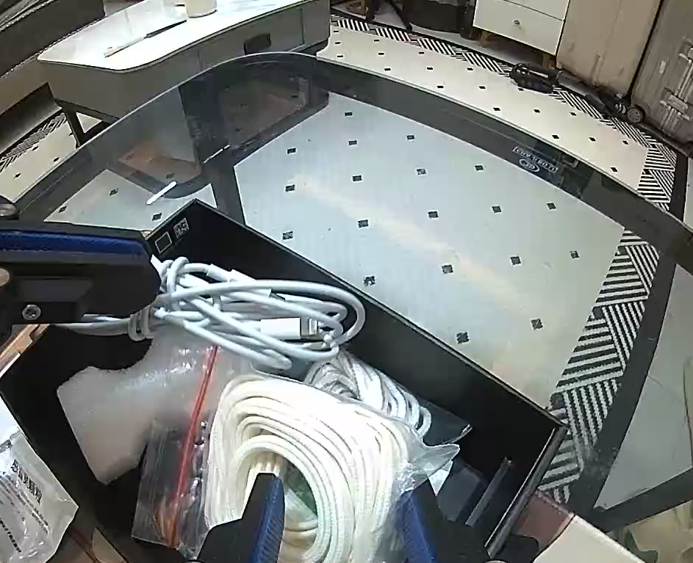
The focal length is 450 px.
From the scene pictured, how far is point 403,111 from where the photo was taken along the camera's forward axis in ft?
1.407

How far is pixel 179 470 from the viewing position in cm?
13.8

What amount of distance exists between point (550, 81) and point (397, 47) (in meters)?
0.561

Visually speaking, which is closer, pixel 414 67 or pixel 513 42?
pixel 414 67

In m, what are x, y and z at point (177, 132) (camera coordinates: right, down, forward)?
(-0.171, -0.162, 0.430)

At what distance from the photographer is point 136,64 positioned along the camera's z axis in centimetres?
70.8

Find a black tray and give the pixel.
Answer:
(201, 222)

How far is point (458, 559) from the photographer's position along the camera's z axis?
7.4 centimetres

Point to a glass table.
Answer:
[466, 164]

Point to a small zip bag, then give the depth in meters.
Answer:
[179, 457], 0.139 meters

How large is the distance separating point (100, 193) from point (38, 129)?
1.402 meters

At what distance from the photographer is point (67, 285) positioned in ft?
0.331

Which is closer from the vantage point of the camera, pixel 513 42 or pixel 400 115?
pixel 400 115

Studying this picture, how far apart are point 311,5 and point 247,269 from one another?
1001 mm

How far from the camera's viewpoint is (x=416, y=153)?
43.8cm

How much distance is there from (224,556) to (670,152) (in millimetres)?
1718

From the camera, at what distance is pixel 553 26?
1.330m

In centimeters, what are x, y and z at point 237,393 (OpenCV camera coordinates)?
(-3.4, 3.4, 13.5)

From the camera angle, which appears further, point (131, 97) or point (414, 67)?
point (414, 67)

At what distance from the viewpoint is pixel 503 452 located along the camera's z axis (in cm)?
15.3
